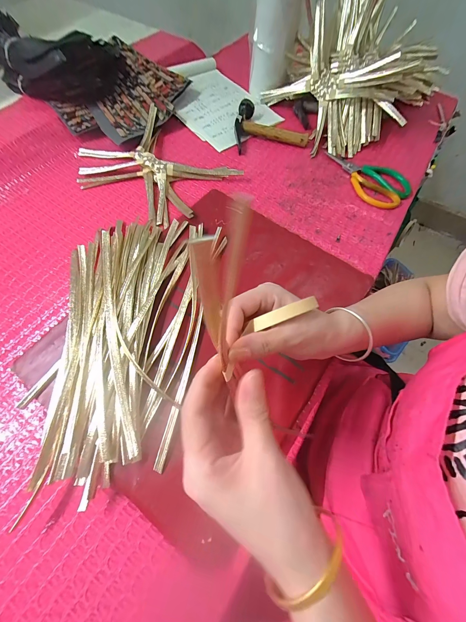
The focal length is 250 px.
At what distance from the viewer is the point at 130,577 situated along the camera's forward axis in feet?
0.784

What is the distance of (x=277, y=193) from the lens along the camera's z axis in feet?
1.539

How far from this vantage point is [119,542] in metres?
0.248

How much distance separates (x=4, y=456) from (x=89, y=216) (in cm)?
35.7

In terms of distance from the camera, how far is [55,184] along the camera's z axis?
0.458 metres

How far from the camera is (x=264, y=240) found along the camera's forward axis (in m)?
0.396

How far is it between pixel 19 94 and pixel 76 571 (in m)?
0.780

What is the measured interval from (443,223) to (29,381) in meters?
1.977

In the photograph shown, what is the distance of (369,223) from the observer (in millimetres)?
445

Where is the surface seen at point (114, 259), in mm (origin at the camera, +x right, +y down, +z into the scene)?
(-167, -73, 351)

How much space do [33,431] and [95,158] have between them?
0.484 meters

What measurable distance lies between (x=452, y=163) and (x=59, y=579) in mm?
1698

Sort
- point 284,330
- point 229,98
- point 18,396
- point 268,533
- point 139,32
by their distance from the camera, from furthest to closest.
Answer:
point 139,32 → point 229,98 → point 18,396 → point 284,330 → point 268,533

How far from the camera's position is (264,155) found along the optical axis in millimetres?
515

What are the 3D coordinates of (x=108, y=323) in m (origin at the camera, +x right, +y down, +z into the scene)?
(-0.148, 0.015, 0.295)

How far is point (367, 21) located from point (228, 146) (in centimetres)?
30.3

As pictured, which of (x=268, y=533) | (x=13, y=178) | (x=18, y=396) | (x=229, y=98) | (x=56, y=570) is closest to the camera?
(x=268, y=533)

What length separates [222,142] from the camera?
524 millimetres

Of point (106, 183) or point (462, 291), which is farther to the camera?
point (106, 183)

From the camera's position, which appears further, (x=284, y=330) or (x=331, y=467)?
(x=331, y=467)

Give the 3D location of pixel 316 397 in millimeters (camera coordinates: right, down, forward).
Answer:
(105, 109, 313)

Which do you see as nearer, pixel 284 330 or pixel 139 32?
pixel 284 330

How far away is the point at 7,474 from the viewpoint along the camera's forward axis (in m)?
0.270
